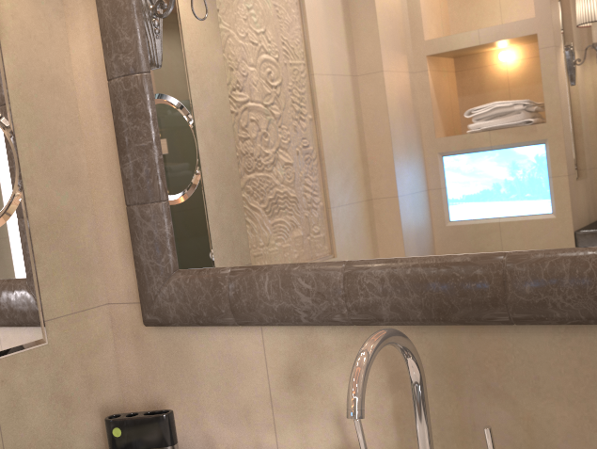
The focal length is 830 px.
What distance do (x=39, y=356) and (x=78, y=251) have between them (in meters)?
0.20

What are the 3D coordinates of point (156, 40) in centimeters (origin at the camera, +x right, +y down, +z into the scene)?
(-24, -31, 141)

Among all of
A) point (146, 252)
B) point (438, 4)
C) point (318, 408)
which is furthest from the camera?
point (146, 252)

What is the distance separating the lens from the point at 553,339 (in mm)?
1117

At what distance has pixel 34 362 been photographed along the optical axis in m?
1.43

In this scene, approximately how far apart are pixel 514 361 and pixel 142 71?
30.3 inches

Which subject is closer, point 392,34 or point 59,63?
point 392,34

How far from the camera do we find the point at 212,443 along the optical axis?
148 cm

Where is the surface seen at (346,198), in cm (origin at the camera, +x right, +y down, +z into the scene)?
(7, -4, 124)

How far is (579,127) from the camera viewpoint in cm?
104

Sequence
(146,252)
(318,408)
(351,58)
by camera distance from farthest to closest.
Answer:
(146,252) → (318,408) → (351,58)

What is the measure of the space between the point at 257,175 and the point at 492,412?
1.66ft

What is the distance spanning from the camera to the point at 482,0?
1.09 m

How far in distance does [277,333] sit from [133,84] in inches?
19.2

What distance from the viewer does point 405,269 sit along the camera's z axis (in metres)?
1.19

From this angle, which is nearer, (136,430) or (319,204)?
(319,204)

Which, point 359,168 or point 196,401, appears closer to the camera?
point 359,168

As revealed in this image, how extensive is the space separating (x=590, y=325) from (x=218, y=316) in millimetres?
597

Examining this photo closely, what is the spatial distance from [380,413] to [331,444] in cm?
11

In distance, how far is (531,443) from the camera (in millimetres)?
1151

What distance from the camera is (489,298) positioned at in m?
1.12

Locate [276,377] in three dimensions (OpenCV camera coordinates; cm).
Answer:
(-4, 25, 138)

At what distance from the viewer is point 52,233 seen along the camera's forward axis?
148cm
